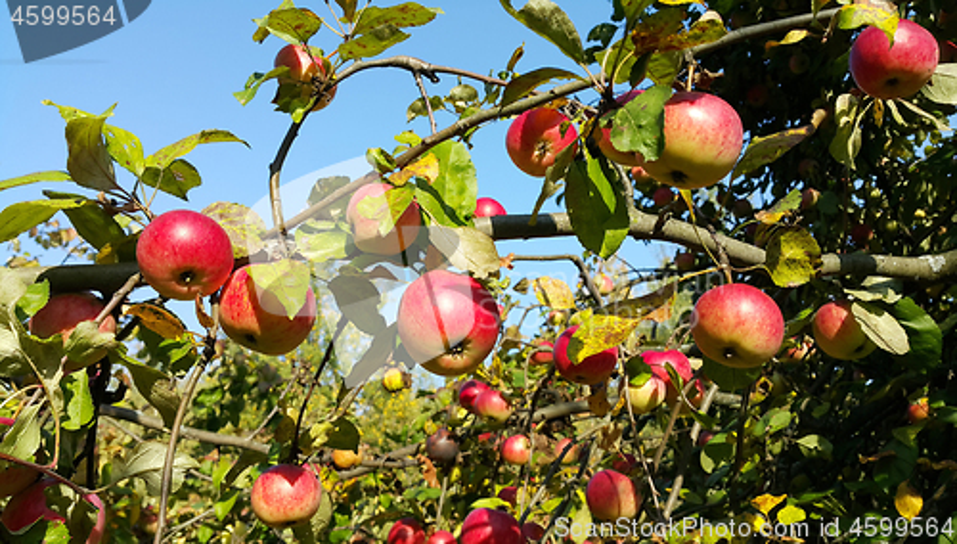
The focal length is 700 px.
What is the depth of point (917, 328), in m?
0.658
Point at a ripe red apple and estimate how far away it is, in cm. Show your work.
Pixel: (448, 322)
Opposite edges: (418, 278), (477, 366)
Size in pixels = sqrt((477 - 418)^2 + (366 - 278)^2) = 106 px
Physical size: about 7.6 cm
Distance from the camera = focal length * physical size / size in pixels = 700 * 7.6 / 106 = 50.2 cm
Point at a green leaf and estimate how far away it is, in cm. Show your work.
Pixel: (596, 207)
Opposite edges: (582, 161), (609, 255)
Size in pixels = sqrt((609 - 582)^2 + (255 - 161)^2) = 98 px
Physical size: about 6.4 cm
Distance from the camera = focal length * physical size / size in pixels = 700 * 6.4 / 98 = 45.7 cm
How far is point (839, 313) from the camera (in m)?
0.686
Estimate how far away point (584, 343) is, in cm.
49.6
